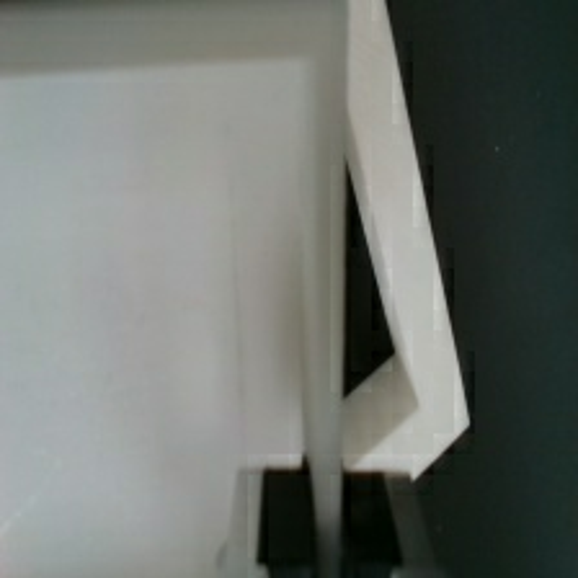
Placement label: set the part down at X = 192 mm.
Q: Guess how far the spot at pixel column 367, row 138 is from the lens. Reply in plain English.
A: About 0.158 meters.
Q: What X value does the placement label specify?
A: 192 mm
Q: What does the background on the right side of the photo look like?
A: It is a plain, very dark surface.
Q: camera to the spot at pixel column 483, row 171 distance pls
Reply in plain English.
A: Close to 0.196 meters.
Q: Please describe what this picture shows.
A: The picture is a close view of a large pale panel with a raised edge and an angular off-white piece beside it, with dark gripper parts visible at the bottom.
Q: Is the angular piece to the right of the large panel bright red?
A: No, the angular piece is off-white.
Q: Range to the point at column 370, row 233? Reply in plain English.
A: About 0.170 meters from the camera.
